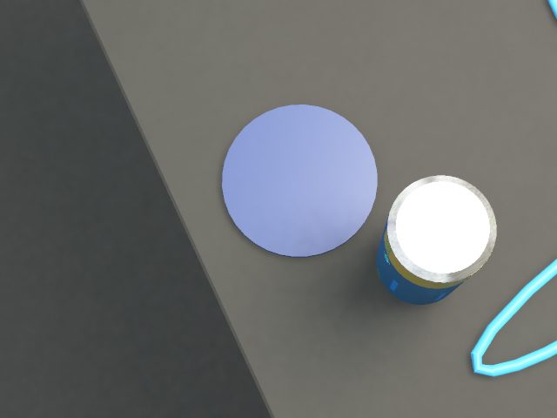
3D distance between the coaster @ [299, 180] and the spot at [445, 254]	16.3 centimetres
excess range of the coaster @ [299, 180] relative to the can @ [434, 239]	14.2 centimetres
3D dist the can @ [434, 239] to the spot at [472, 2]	22.5 centimetres
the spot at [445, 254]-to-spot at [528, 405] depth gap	11.5 centimetres
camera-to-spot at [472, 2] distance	63.4 centimetres
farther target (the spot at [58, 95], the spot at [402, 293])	the spot at [58, 95]
